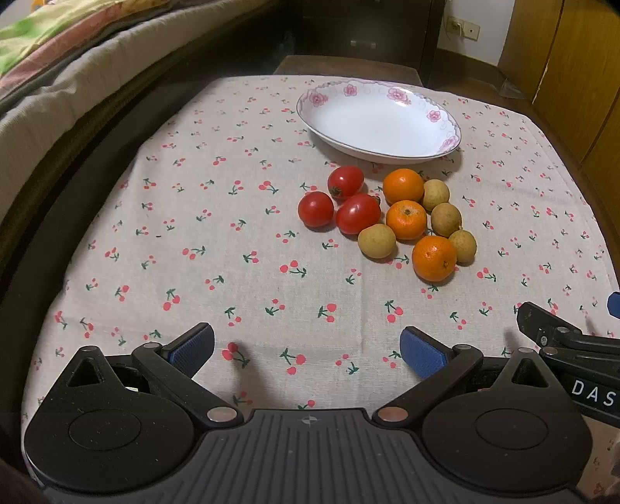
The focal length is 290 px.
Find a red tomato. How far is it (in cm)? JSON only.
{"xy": [360, 210], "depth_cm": 21.4}
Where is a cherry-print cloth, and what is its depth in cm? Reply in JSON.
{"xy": [198, 235], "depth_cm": 22.8}
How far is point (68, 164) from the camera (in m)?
0.20
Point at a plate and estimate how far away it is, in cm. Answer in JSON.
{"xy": [375, 121], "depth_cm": 31.9}
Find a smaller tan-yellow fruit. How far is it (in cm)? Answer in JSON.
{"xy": [375, 240], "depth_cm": 20.6}
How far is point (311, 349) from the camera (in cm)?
18.2
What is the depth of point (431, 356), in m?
0.11
